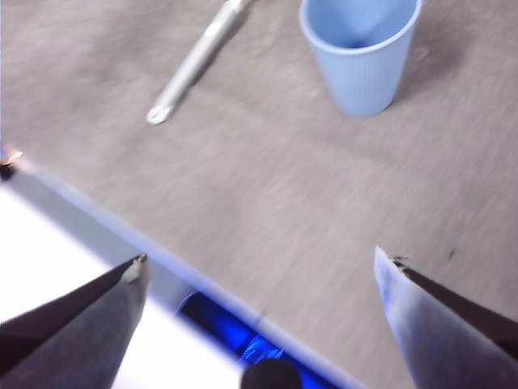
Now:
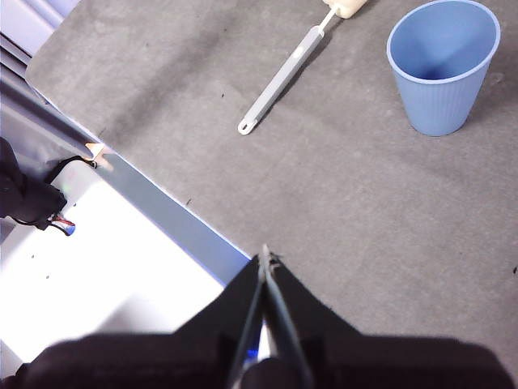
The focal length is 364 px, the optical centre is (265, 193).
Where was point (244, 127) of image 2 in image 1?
[155, 116]
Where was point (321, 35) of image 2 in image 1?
[236, 10]
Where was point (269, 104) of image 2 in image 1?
[183, 89]
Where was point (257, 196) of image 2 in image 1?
[175, 193]
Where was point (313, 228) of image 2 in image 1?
[239, 225]
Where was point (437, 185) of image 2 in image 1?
[367, 168]
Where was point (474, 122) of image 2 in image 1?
[401, 101]
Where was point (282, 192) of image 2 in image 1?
[203, 187]
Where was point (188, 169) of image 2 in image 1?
[92, 167]
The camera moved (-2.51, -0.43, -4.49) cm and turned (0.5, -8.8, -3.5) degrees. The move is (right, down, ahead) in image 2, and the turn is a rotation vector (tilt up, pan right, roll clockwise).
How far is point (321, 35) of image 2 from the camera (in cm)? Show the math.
Same point in image 1: (236, 10)
Lens distortion: small
Corrected for the turn = (236, 10) rotated by (-0.5, 8.8, 3.5) degrees = (303, 14)
Shift in y = 14 - 35 = -21 px
Pixels from centre = 14 - 193 = -179 px
Depth = (focal length * move down - pixels from centre * move ahead) / shift = (364 * (-0.43) - (-179) * (-4.49)) / (-21) = (-156.52 - 803.71) / (-21) = -960.23 / (-21) = 45.7 cm
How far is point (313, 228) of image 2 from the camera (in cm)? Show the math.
Same point in image 1: (239, 225)
Lens distortion: small
Corrected for the turn = (239, 225) rotated by (-0.5, 8.8, 3.5) degrees = (293, 228)
Shift in x = 293 - 313 = -20 px
Pixels from centre = 293 - 265 = 28 px
Depth = (focal length * move right - pixels from centre * move ahead) / shift = (364 * (-2.51) - 28 * (-4.49)) / (-20) = (-913.64 - (-125.72)) / (-20) = -787.92 / (-20) = 39.4 cm
